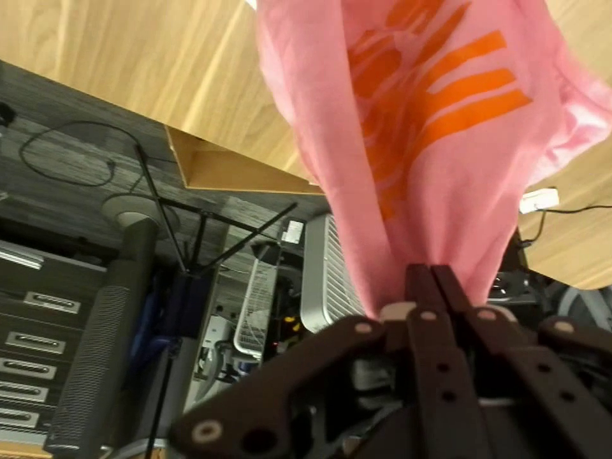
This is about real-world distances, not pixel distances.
### From the spot at pixel 101,200, how far is the spot at pixel 338,311?
4.0 feet

### From the camera's point of view, is the spot at pixel 338,311 or the spot at pixel 438,317 farther away?
the spot at pixel 338,311

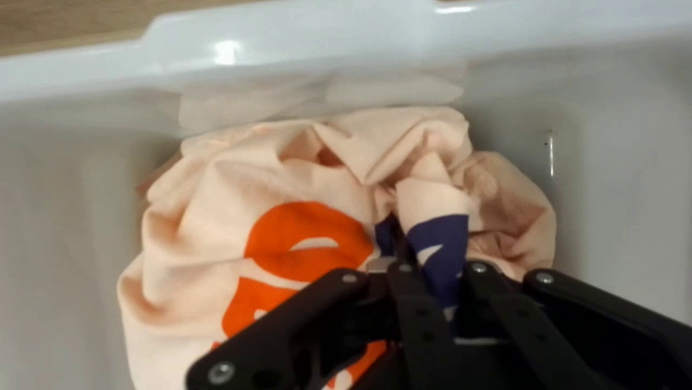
### From the spot at pixel 215,362, how far is the spot at pixel 437,293?
0.2 feet

### From the camera's point of view, is the spot at pixel 153,78 or the spot at pixel 430,132 farther away?
the spot at pixel 430,132

